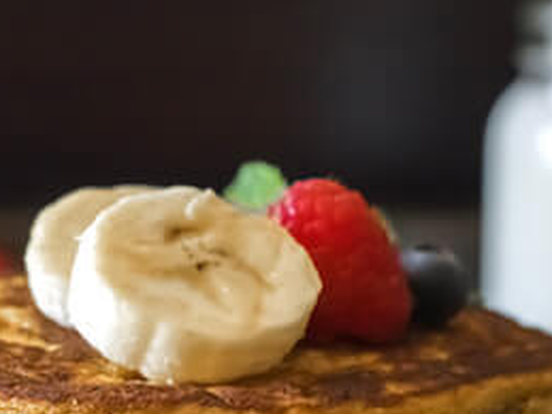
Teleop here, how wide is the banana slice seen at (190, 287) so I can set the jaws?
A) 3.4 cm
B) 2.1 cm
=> A
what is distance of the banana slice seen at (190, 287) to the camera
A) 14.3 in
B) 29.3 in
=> A
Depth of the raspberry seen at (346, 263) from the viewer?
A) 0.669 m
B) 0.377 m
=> B
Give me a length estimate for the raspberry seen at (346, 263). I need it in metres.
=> 0.026 m
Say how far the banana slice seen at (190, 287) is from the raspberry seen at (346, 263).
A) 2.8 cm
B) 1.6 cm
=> A
